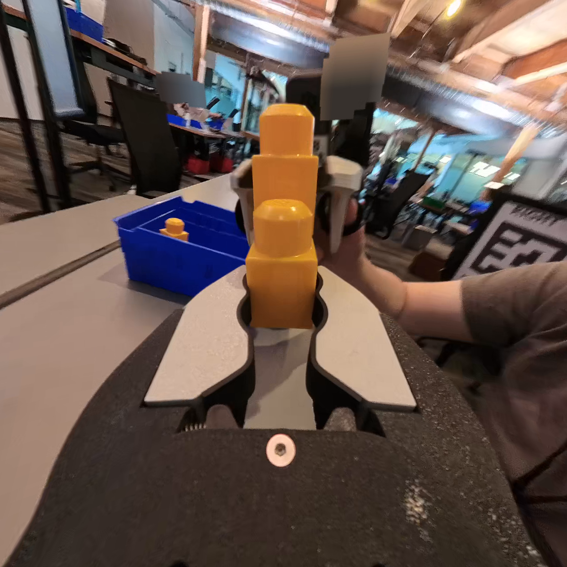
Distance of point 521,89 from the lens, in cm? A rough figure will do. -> 432 cm.
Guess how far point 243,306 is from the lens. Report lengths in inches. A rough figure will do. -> 4 in.
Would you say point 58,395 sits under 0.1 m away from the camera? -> Nope.
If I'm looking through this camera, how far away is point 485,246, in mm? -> 677 mm.
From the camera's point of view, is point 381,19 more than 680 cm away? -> Nope.
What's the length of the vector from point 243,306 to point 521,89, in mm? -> 7003 mm.
